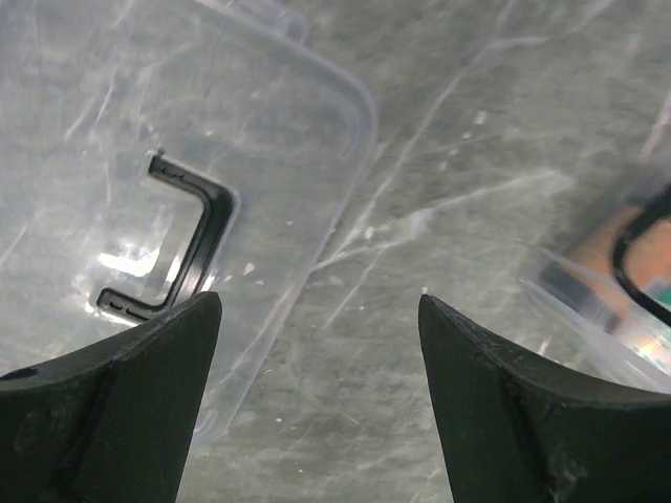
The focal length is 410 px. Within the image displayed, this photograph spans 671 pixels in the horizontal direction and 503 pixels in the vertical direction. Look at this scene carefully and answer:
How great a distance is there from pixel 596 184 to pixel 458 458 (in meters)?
0.198

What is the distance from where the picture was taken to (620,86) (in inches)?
8.44

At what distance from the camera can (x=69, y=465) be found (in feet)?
0.219

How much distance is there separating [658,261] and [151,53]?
0.260 meters

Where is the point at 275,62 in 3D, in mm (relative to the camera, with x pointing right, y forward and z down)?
(-28, 191, -90)

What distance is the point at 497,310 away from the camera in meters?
0.249

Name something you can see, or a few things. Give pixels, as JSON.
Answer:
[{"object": "single clear lid", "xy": [127, 137]}]

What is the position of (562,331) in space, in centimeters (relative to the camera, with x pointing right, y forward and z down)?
(14.5, 26.0, 4.9)

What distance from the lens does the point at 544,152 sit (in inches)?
8.70

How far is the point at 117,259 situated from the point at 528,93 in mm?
229

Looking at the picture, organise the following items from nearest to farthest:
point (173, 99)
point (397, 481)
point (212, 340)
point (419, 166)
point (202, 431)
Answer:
1. point (212, 340)
2. point (173, 99)
3. point (419, 166)
4. point (202, 431)
5. point (397, 481)

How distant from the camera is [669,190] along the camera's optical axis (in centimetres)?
20.3

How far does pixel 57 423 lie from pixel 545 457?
7.4cm

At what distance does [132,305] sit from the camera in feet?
0.722

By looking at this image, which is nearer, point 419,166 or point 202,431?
point 419,166

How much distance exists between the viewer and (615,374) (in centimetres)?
27.2

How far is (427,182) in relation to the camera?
21.8 cm

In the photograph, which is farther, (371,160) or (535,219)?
(535,219)
